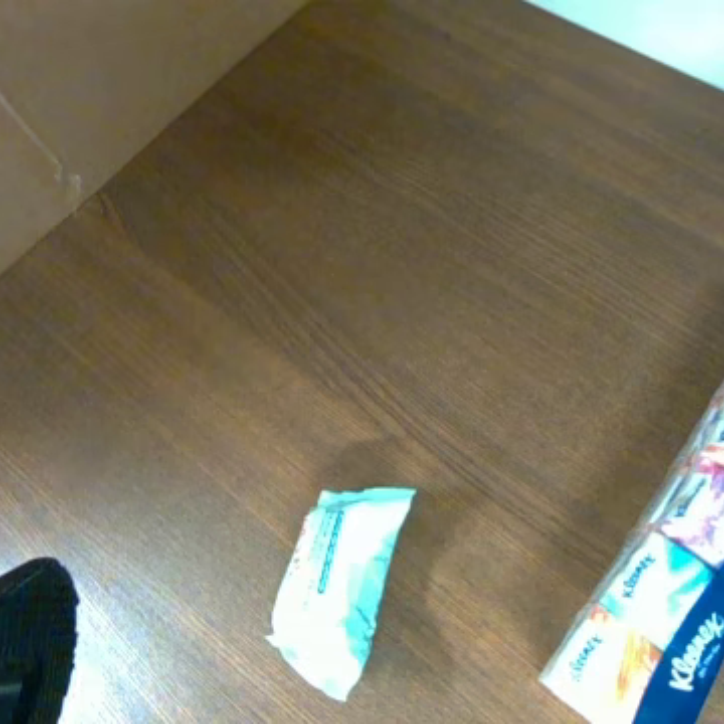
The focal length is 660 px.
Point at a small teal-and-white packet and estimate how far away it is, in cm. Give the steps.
Pixel: (332, 584)
Opposite edges: (307, 681), (360, 491)
Size in pixels = √((360 − 307)² + (681 − 491)²) = 197 px
Physical size ≈ 11.3 cm
Distance from the camera = focal length × physical size ÷ size in pixels = 660 × 11.3 ÷ 197 = 37.9 cm
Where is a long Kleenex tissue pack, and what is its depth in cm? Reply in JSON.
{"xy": [632, 666], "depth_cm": 34.7}
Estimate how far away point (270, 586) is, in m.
0.434
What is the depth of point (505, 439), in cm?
46.2
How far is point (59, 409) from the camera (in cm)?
49.8
